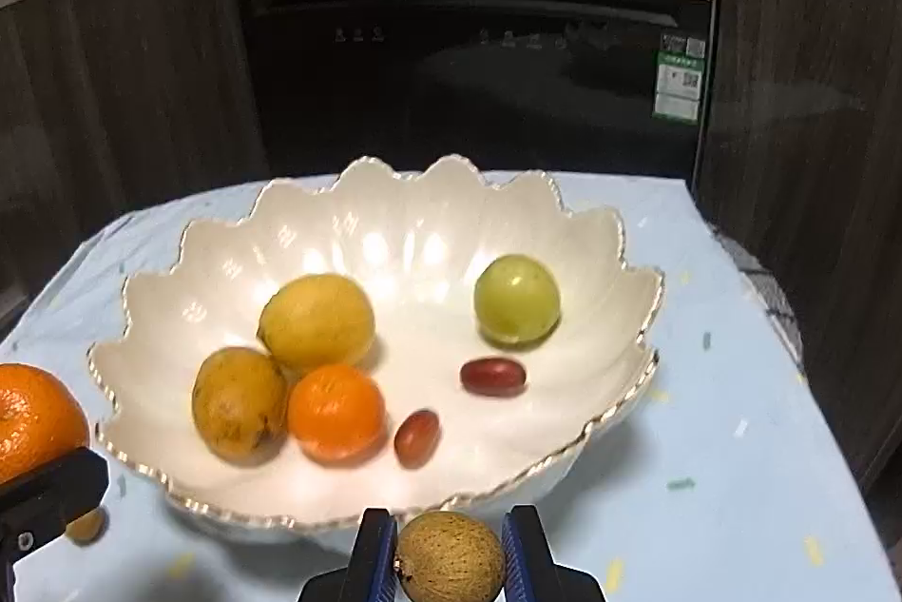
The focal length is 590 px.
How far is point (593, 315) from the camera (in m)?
0.302
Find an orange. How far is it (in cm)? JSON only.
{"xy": [335, 408], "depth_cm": 25.6}
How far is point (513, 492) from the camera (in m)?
0.192
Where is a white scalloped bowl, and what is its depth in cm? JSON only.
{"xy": [415, 241], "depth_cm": 37.7}
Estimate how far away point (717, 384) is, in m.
0.296
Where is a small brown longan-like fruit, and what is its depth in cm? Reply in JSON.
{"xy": [451, 563], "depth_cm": 10.9}
